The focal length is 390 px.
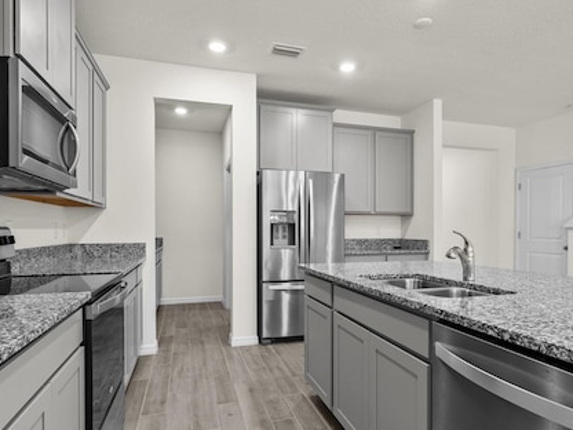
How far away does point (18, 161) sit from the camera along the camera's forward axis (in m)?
1.41

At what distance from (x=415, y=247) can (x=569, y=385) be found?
4.21m

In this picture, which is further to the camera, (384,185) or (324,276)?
(384,185)

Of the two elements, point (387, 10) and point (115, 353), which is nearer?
point (115, 353)

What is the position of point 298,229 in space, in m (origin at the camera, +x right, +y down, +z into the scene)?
(0.13, 0.16, 3.99)

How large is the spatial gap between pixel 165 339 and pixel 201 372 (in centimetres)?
107

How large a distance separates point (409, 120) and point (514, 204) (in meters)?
2.27

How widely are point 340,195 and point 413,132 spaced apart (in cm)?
165

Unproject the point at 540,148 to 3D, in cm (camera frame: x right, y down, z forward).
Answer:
(369, -96, 550)

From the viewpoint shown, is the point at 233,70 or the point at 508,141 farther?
the point at 508,141

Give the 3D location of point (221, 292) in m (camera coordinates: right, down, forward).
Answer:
(-1.00, 1.22, 6.00)

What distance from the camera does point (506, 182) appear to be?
19.5 feet

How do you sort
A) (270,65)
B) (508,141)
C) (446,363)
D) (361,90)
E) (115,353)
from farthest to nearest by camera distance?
(508,141) > (361,90) > (270,65) > (115,353) > (446,363)

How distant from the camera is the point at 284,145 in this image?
14.2 ft

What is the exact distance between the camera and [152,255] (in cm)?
361

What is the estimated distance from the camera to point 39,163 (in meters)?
1.57

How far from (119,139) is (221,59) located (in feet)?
3.84

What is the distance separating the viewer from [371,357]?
1.68 meters

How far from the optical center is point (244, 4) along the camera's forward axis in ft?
9.03

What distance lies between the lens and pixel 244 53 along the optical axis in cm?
348

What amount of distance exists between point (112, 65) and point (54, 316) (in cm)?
309

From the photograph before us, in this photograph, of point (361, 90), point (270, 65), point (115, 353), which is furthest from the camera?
point (361, 90)

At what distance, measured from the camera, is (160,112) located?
508 cm
